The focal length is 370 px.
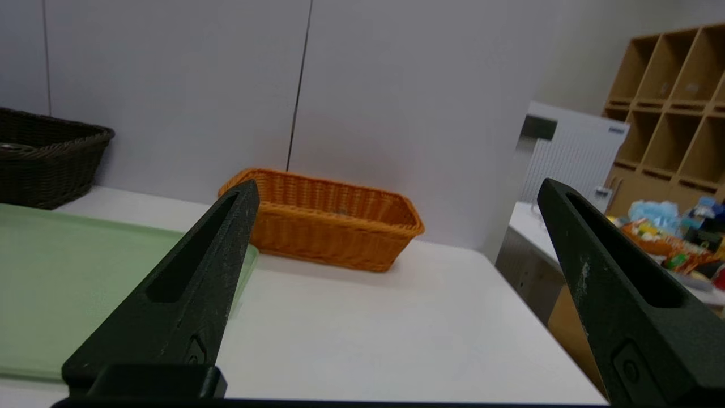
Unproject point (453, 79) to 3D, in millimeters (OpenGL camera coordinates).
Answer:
(152, 219, -633)

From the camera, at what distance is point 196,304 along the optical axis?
0.248ft

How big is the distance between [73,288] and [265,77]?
40.9cm

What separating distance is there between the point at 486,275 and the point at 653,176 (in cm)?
240.2

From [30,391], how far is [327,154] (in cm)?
49.2

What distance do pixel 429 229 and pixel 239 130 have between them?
1.297 feet

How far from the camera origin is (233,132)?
641 millimetres

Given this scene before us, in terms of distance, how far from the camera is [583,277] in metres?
0.092

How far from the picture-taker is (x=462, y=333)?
0.439 metres

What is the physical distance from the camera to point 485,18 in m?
0.604

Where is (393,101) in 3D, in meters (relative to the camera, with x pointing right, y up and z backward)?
(0.048, 0.183, -0.640)

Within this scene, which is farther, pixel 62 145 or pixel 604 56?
pixel 604 56

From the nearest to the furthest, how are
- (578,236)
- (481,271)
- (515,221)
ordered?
(578,236), (481,271), (515,221)

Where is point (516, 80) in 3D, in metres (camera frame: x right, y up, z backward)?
(0.264, 0.220, -0.641)

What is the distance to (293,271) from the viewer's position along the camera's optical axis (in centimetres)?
50.2

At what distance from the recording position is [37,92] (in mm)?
602

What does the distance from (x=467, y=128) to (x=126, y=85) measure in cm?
58.9

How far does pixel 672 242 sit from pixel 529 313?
2.041ft

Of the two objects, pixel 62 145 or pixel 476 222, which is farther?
pixel 476 222

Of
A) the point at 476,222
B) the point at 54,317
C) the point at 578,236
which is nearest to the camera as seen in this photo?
the point at 578,236

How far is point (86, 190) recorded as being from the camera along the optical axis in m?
0.599

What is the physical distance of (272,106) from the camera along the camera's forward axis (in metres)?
0.631

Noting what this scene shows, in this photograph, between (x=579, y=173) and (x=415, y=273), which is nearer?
(x=415, y=273)
